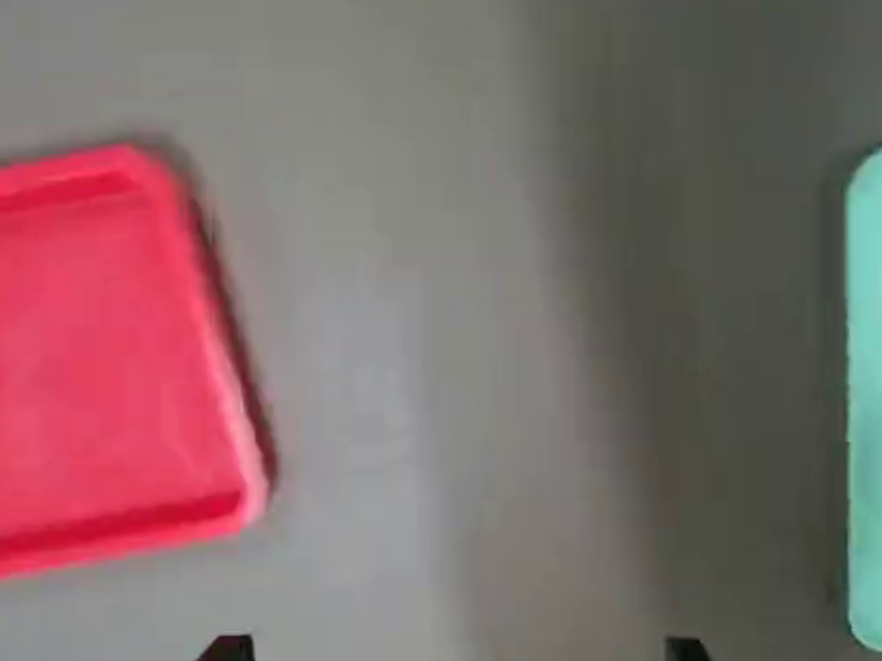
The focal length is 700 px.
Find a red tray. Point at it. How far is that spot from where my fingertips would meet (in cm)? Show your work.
Where the fingertips would meet: at (465, 649), depth: about 15.6 cm
Red tray: at (90, 435), depth: about 48.1 cm
Ahead = object depth - fingertip depth = 48.1 - 15.6 = 32.5 cm
Right of the fingertips: about -27.8 cm
Down from the fingertips: about -4.2 cm
Distance = sqrt(ahead^2 + right^2 + down^2) = sqrt(32.5^2 + (-27.8)^2 + (-4.2)^2) = 43.0 cm
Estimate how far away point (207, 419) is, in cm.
47.8
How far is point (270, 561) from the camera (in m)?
0.509
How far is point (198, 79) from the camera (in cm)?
42.3
